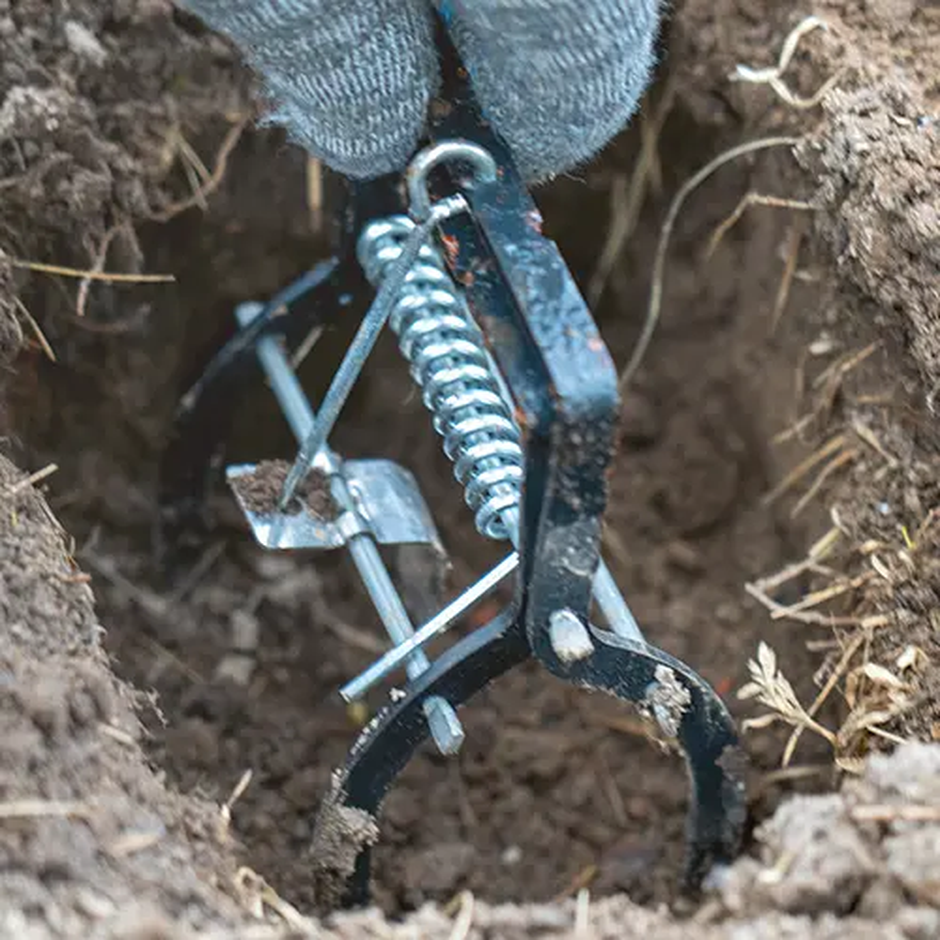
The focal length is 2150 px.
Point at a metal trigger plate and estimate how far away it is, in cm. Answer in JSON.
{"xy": [373, 504], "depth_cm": 38.1}
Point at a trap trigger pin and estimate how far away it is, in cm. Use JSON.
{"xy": [352, 538], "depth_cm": 37.4}
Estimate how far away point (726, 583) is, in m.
0.453
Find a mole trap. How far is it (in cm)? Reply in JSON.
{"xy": [499, 450], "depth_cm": 34.2}
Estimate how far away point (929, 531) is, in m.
0.362
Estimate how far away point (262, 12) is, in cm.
30.6
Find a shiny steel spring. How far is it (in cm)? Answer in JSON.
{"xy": [452, 375], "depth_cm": 34.9}
